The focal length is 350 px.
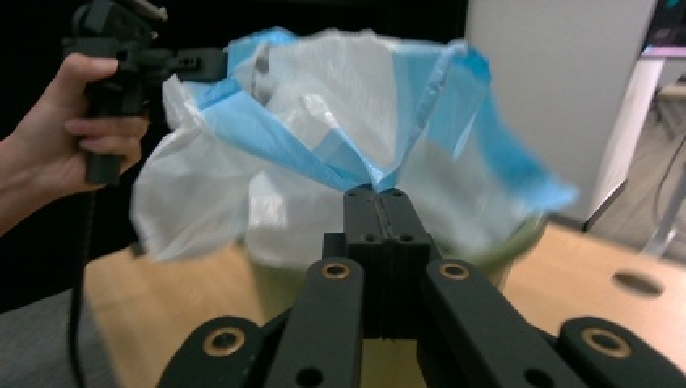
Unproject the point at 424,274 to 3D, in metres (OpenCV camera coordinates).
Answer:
(0.017, 0.016, 0.072)

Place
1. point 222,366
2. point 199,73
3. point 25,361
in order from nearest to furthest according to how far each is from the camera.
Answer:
point 222,366
point 199,73
point 25,361

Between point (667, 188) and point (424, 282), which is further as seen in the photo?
point (667, 188)

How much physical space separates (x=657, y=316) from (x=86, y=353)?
1454 mm

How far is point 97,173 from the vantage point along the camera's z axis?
305 mm

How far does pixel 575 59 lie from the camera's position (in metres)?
1.527

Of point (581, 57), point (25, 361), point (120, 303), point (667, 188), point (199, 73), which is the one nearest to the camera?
point (199, 73)

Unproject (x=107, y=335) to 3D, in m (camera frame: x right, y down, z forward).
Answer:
(-0.258, 0.157, 0.385)

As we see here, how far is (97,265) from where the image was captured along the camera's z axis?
506 millimetres

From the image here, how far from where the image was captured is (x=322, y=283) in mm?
66

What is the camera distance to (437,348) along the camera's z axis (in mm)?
70

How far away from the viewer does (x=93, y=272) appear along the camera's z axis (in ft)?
1.617

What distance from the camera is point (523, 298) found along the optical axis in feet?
1.381

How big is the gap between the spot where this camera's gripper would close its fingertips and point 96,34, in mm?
301

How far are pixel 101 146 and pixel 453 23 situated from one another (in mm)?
1671

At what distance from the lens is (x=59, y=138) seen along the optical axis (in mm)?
294

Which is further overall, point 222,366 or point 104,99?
point 104,99

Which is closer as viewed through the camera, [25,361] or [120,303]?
[120,303]

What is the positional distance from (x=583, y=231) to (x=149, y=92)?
1.952m

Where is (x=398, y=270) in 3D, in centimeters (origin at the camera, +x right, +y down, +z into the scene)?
(1.3, 1.8, 8.0)

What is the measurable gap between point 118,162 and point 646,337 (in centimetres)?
55.0

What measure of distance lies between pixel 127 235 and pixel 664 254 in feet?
7.239

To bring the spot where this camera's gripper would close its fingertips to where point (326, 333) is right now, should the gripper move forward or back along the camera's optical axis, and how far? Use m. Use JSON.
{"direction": "back", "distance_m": 0.059}

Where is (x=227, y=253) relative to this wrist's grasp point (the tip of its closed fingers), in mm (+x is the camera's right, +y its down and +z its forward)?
(-181, 83, 415)

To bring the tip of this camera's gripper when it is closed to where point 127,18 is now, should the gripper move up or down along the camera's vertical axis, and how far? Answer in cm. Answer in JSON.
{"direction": "up", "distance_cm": 15.9}

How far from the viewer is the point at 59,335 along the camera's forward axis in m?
1.209

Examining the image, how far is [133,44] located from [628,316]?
55.6cm
